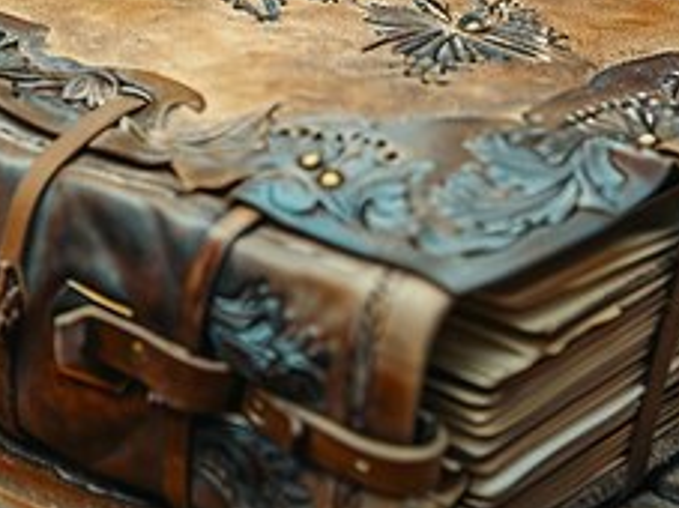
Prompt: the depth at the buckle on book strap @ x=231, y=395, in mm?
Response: 1050 millimetres

